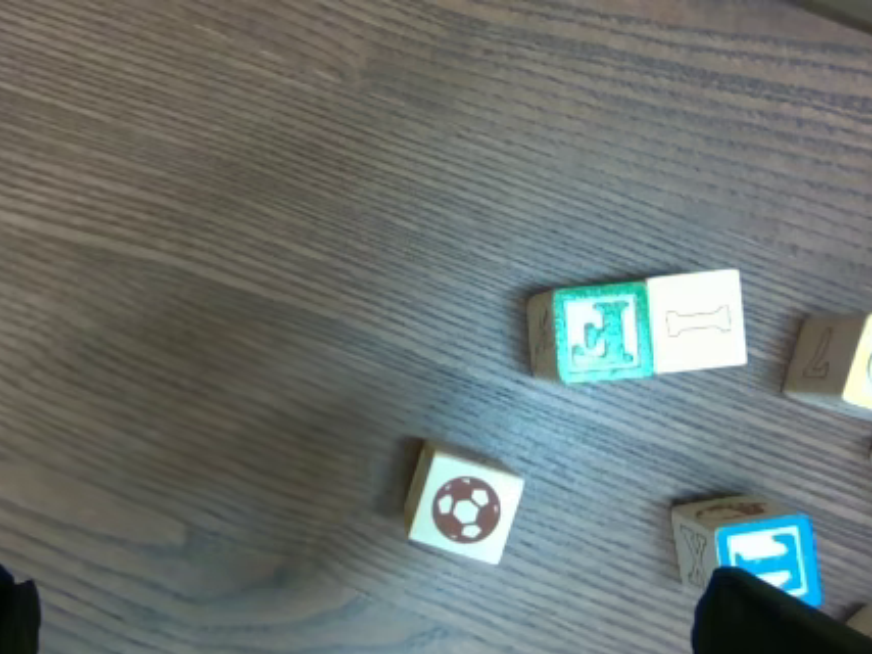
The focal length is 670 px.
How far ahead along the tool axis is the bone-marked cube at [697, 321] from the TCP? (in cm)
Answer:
About 12 cm along the axis.
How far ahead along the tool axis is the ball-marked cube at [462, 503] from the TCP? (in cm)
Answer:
About 10 cm along the axis.
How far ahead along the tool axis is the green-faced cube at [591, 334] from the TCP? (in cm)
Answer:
About 12 cm along the axis.
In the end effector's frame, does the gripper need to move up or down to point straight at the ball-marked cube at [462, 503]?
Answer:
The gripper should go down.
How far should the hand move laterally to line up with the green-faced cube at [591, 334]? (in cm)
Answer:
8 cm to the right, more or less.
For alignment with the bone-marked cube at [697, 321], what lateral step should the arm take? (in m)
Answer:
It comes to 0.11 m to the right.
